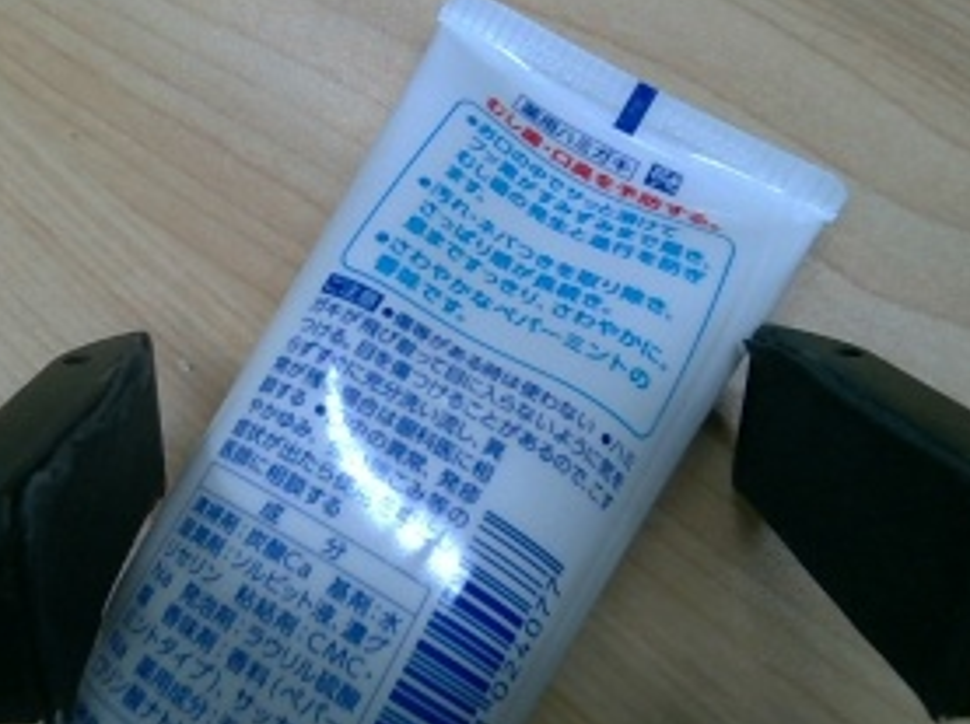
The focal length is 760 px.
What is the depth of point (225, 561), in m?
0.089
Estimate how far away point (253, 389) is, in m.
0.096
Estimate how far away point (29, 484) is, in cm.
6.0
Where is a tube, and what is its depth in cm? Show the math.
Location: (520, 278)
Edge pixels: (261, 346), (622, 553)
Apparent size = √((622 - 261)² + (553 - 346)²) = 416 px
True size ≈ 5.3 cm
Depth = focal length · true size / apparent size = 760 · 5.3 / 416 = 9.7 cm
